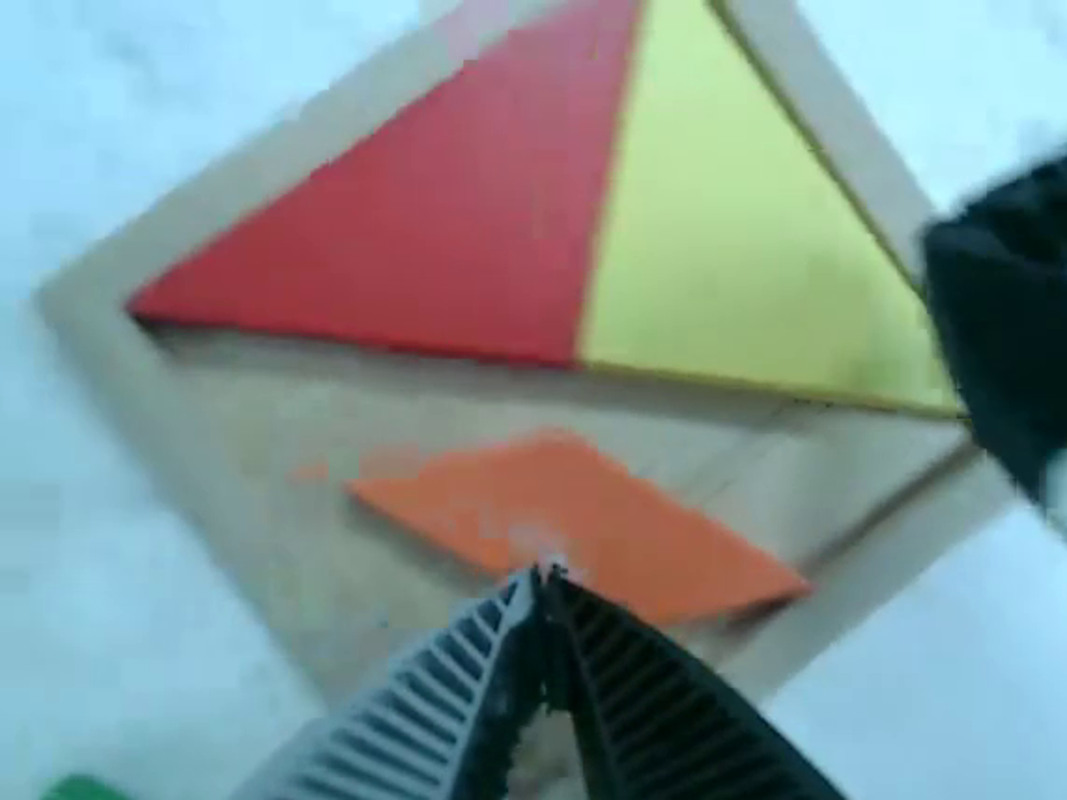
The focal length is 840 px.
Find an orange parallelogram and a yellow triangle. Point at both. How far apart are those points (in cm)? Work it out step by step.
Orange parallelogram: pixel (580, 522), depth ~ 13.8 cm
Yellow triangle: pixel (748, 242), depth ~ 13.4 cm
Difference in the image plane ~ 5.2 cm
Depth difference = 13.8 - 13.4 = 0.4 cm
Distance = sqrt(difference in the image plane**2 + depth difference**2) = sqrt(5.2**2 + 0.4**2) = 5.2 cm
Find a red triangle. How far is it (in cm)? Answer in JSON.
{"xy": [428, 208], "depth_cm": 13.1}
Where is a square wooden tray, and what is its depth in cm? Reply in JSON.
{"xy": [150, 428], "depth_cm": 13.3}
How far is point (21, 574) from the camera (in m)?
0.133
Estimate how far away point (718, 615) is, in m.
0.140
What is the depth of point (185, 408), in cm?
13.2
